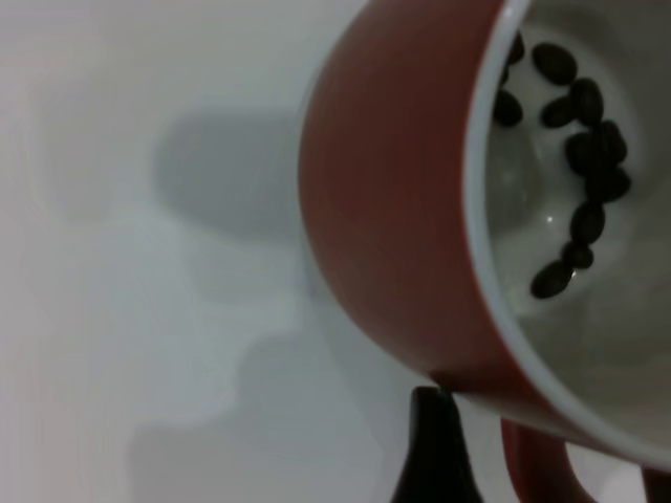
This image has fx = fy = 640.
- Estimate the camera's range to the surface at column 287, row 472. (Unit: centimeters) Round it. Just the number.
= 16
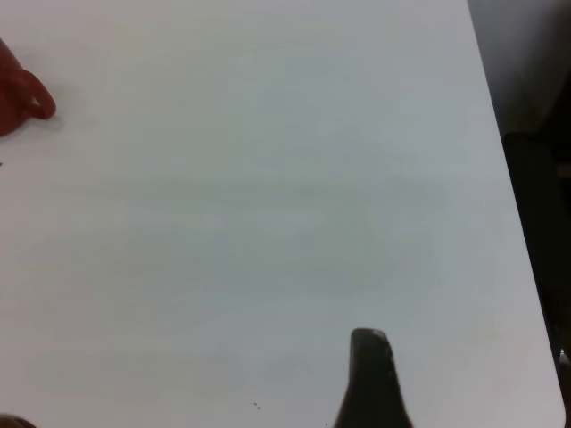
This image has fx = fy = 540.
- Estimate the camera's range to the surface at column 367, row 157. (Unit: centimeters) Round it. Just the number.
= 56
